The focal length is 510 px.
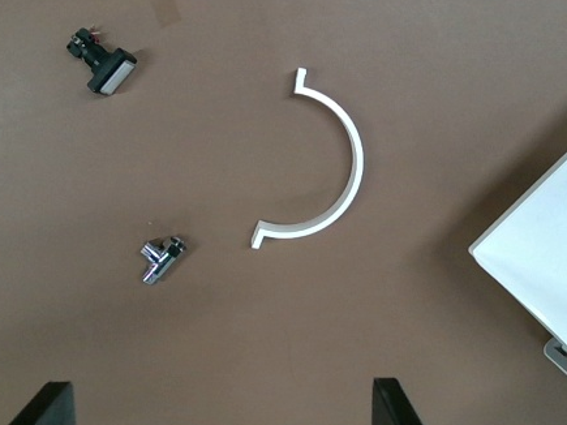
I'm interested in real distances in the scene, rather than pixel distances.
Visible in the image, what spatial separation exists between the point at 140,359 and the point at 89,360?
0.195ft

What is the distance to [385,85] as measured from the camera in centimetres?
52.8

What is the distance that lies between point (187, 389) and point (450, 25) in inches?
19.54

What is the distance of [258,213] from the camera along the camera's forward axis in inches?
21.70

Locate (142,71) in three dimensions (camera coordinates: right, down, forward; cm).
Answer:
(-14.5, -14.6, 51.0)

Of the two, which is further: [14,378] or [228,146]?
[14,378]

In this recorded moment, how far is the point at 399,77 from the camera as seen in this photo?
1.728ft

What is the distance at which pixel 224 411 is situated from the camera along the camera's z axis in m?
0.604

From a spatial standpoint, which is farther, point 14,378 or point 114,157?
point 14,378

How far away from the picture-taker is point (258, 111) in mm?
526

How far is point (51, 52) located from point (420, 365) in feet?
1.756

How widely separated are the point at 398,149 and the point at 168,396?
38.9cm

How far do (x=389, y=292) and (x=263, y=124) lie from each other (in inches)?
9.29

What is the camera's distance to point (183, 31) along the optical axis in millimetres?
503

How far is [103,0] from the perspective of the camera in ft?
1.614

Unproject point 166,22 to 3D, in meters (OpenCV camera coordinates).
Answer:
(-0.119, -0.192, 0.500)

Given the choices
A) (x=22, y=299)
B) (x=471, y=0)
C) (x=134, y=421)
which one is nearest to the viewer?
(x=471, y=0)

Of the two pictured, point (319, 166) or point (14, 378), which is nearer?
point (319, 166)

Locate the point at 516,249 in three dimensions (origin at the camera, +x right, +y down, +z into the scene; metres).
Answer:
(0.223, 0.035, 0.495)

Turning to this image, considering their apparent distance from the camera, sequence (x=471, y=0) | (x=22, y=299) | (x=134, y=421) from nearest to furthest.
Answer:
(x=471, y=0) < (x=22, y=299) < (x=134, y=421)

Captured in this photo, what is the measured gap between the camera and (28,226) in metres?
0.540

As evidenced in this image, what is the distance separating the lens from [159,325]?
1.886 ft

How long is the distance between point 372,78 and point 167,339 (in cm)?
36.8
